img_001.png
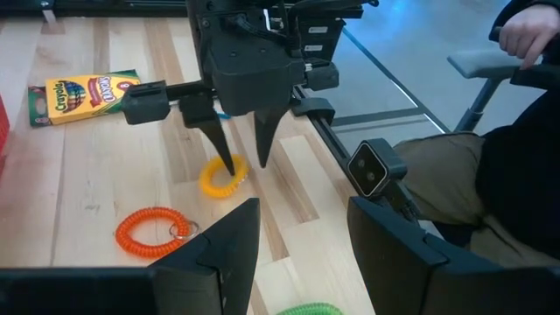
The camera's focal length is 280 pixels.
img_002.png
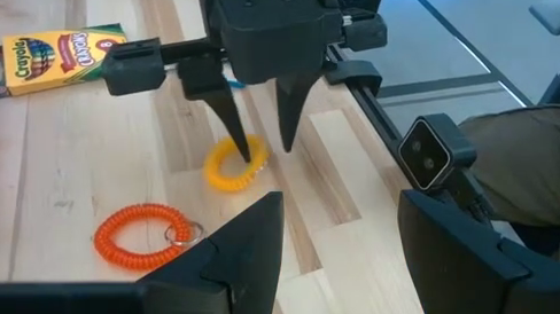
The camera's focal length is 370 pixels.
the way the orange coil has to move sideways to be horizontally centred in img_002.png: right.
